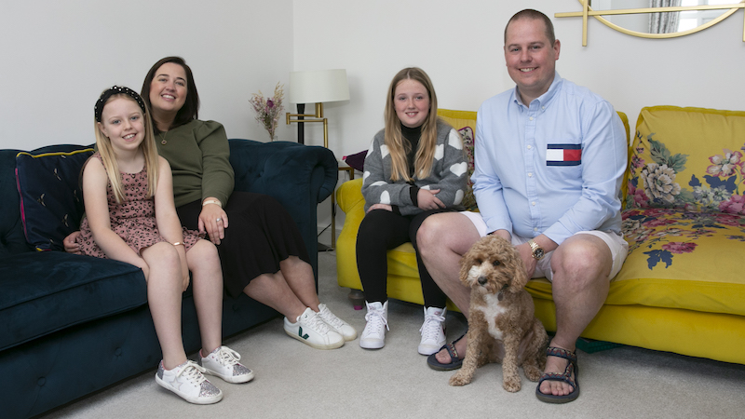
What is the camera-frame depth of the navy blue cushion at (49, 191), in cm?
193.8
